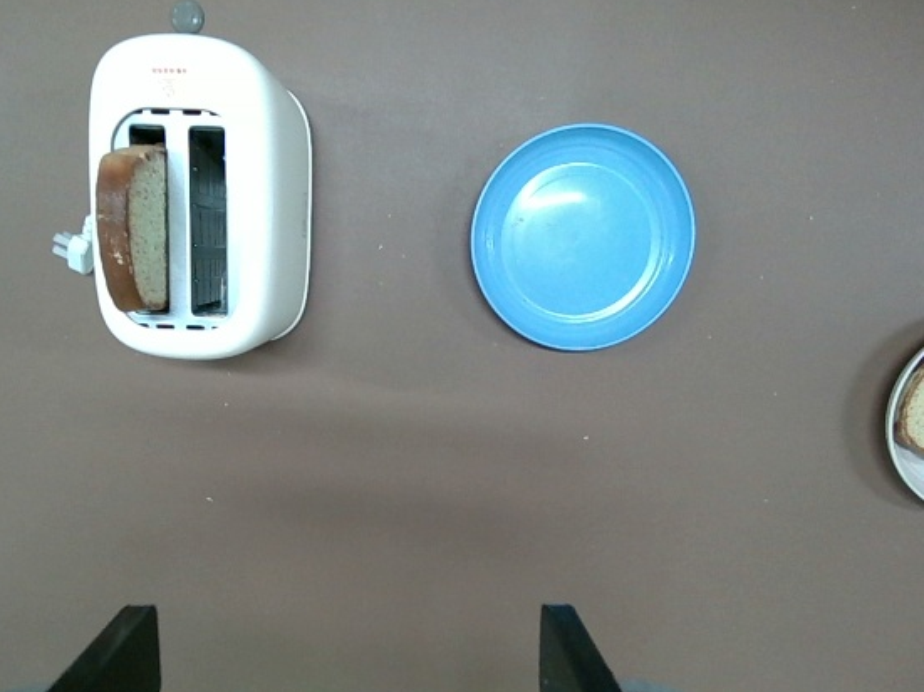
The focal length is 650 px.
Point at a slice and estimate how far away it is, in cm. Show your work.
Position in the image: (131, 175)
Edge pixels: (131, 146), (131, 310)
Size in pixels = 310 - 146 = 164 px
Actual size ≈ 10.2 cm
Distance from the camera = focal length · actual size / size in pixels = 650 · 10.2 / 164 = 40.4 cm
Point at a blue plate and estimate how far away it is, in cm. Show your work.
Position in the image: (582, 220)
Edge pixels: (583, 124), (583, 349)
Size in pixels = 349 - 124 = 225 px
Actual size ≈ 19.7 cm
Distance from the camera = focal length · actual size / size in pixels = 650 · 19.7 / 225 = 56.9 cm
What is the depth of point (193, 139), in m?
0.450
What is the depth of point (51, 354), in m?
0.636
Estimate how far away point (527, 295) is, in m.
0.599
